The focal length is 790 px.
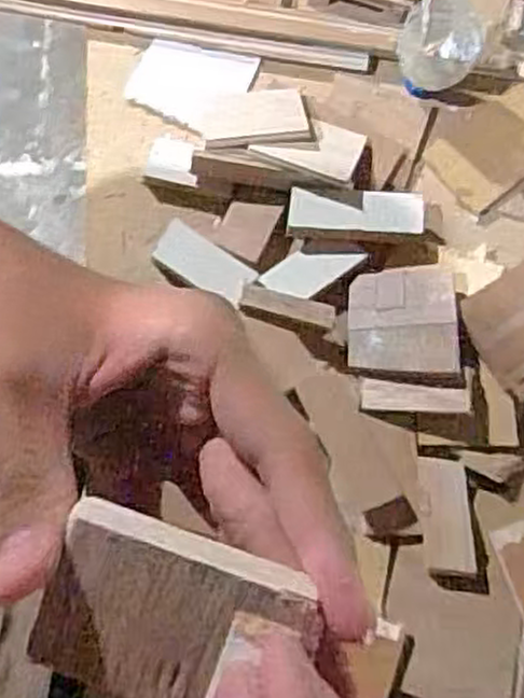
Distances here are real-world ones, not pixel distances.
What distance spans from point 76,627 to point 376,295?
1.517 ft

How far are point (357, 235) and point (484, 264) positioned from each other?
10.1 centimetres

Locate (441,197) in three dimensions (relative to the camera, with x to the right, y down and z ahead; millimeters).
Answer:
(152, -131, 669)

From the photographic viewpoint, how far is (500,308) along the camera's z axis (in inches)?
24.18

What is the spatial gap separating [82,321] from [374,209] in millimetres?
434

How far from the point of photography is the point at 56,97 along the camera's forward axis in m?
1.53

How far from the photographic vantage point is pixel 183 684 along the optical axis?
20.9 cm

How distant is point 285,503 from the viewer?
22.4 centimetres

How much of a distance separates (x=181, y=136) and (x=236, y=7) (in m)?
0.14

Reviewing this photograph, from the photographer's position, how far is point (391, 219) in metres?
0.62

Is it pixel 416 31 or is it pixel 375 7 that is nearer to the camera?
pixel 416 31

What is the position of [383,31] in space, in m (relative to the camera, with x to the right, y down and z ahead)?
(0.109, -0.283, 0.671)

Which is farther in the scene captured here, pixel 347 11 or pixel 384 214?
pixel 347 11

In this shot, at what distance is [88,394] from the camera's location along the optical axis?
0.778 feet

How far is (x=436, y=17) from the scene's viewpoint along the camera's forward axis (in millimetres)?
635

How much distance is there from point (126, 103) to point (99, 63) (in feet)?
0.18

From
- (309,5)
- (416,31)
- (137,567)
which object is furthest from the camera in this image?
(309,5)

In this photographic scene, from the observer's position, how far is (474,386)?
608 millimetres

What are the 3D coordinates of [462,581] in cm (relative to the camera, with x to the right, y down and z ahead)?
(13.5, 15.1, 59.8)

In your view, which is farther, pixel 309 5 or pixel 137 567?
pixel 309 5

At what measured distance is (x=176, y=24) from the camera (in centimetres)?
67.4

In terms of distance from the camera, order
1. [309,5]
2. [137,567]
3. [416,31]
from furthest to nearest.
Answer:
[309,5], [416,31], [137,567]

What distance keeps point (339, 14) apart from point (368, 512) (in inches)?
16.98
